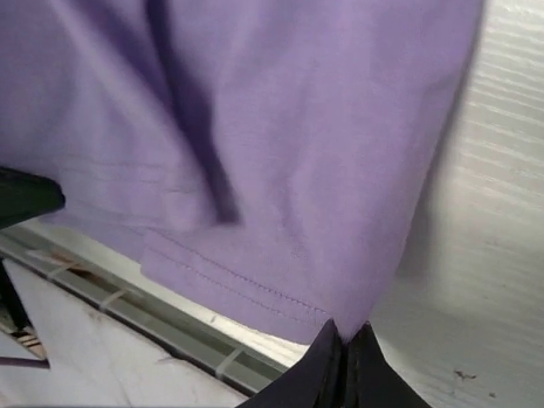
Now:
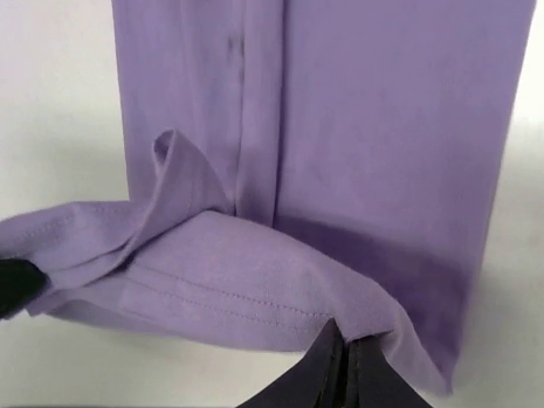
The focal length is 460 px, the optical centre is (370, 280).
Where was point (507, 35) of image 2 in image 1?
out of view
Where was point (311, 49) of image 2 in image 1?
out of view
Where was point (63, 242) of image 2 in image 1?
out of view
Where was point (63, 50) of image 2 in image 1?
out of view
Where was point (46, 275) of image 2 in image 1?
out of view
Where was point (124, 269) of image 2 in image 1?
moved
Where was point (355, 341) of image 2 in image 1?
on the gripper
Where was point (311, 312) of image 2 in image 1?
moved
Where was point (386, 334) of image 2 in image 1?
moved
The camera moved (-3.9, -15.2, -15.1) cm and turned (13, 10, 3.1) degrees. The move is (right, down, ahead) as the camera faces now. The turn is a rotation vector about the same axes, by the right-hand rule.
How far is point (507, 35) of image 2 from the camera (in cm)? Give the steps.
Match in image 1: out of view, so can't triangulate
Depth by eye: about 19.3 cm
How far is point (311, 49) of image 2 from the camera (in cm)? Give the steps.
Match in image 1: out of view, so can't triangulate
Depth by eye: about 22.1 cm
